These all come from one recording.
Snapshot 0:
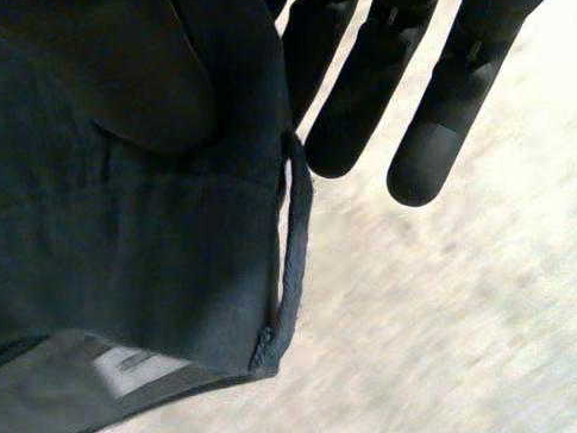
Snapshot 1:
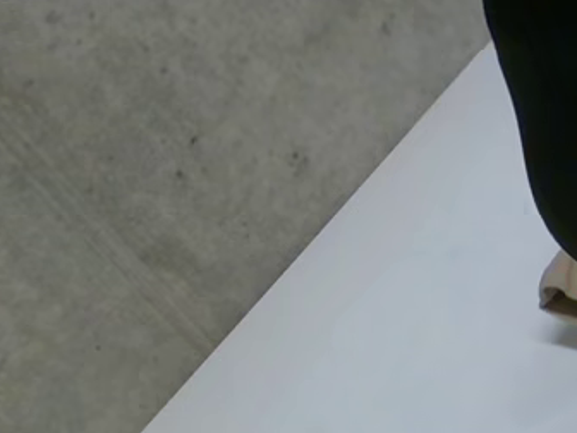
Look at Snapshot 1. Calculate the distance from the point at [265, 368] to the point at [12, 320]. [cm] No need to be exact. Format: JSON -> {"result_cm": 24}
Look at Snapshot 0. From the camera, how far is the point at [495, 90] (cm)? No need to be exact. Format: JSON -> {"result_cm": 67}
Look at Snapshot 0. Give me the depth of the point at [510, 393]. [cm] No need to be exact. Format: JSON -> {"result_cm": 63}
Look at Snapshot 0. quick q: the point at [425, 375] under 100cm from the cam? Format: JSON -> {"result": true}
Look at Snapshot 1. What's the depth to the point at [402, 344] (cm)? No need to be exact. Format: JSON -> {"result_cm": 45}
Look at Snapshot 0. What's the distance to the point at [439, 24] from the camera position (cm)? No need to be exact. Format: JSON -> {"result_cm": 69}
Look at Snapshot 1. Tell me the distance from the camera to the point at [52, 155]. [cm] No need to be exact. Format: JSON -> {"result_cm": 62}
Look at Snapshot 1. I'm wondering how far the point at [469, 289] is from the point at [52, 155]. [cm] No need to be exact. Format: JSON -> {"result_cm": 40}
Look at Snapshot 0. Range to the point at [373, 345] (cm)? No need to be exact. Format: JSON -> {"result_cm": 64}
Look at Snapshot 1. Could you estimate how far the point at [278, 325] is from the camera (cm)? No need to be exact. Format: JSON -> {"result_cm": 62}
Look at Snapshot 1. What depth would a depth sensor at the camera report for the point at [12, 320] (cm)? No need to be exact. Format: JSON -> {"result_cm": 60}
